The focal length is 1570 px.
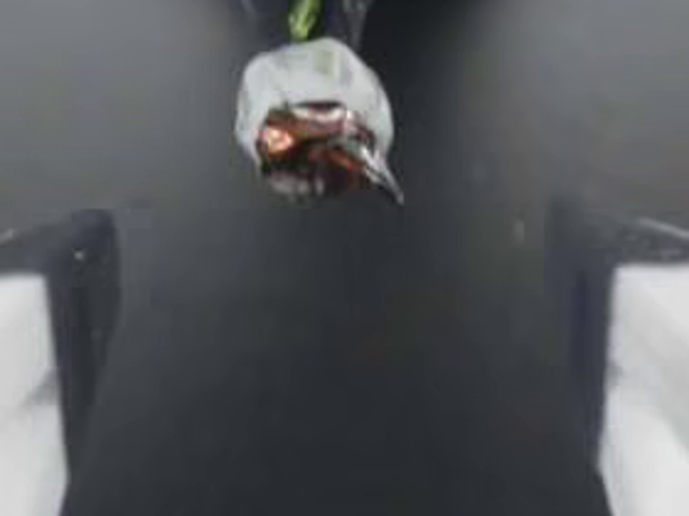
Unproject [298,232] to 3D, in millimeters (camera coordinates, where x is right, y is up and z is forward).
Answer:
(-13, 8, 465)

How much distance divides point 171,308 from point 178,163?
0.064 meters

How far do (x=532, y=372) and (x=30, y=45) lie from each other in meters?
0.223

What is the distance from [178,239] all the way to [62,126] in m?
0.070

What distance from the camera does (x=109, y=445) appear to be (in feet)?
1.336

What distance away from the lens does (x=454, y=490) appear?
1.289 feet

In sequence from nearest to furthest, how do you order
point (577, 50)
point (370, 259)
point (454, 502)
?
point (454, 502), point (370, 259), point (577, 50)

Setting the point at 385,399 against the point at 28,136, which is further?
the point at 28,136

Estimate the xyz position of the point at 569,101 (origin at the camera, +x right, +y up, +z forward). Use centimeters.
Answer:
(7.3, 5.1, 50.5)

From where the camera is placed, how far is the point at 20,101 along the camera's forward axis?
515 millimetres

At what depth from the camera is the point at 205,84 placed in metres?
0.519

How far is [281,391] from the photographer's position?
419 mm

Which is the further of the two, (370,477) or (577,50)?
(577,50)

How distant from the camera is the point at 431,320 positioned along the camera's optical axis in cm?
43.6

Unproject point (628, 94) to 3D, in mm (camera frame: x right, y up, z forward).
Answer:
(92, 53, 508)

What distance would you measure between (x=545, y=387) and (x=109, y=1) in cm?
23.4

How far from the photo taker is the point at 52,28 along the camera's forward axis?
54.7 cm

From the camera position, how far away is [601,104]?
50.5 centimetres

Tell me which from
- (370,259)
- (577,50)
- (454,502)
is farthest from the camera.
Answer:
(577,50)

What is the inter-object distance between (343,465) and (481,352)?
0.174ft

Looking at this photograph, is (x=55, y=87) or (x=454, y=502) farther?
(x=55, y=87)

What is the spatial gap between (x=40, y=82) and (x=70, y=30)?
0.030 meters

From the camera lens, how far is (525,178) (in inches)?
18.86
